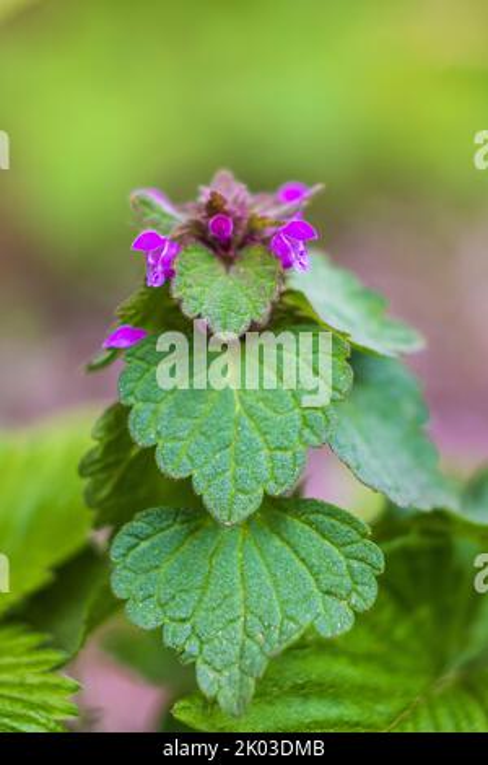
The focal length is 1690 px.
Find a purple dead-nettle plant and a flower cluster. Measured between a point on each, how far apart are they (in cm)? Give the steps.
Purple dead-nettle plant: pixel (252, 435), depth ≈ 15.4 cm
Flower cluster: pixel (225, 228), depth ≈ 16.3 cm
Offset across the image ≈ 2.0 cm
Depth offset = 16.3 − 15.4 = 0.9 cm
Total distance = √(offset across the image² + depth offset²) = √(2.0² + 0.9²) = 2.2 cm
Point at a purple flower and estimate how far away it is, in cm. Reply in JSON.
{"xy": [156, 256], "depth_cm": 15.9}
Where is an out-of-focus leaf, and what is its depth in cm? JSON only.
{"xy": [348, 308], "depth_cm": 17.9}
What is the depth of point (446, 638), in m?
0.184
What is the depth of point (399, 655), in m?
0.176
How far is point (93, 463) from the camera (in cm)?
16.4
